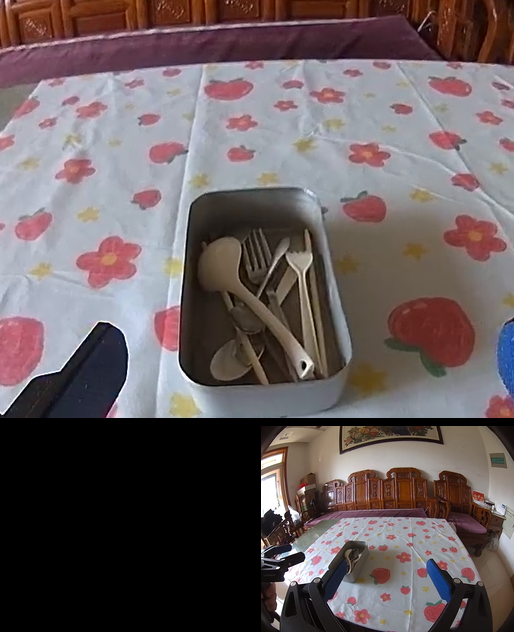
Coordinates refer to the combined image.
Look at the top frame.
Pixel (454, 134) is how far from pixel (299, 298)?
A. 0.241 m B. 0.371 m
B
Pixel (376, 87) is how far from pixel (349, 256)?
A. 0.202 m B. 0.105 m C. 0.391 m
C
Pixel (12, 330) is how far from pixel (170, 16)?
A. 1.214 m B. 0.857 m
A
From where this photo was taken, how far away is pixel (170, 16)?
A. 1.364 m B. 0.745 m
A
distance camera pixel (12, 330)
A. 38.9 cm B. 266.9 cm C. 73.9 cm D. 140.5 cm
A
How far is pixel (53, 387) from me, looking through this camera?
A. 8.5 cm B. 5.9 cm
A
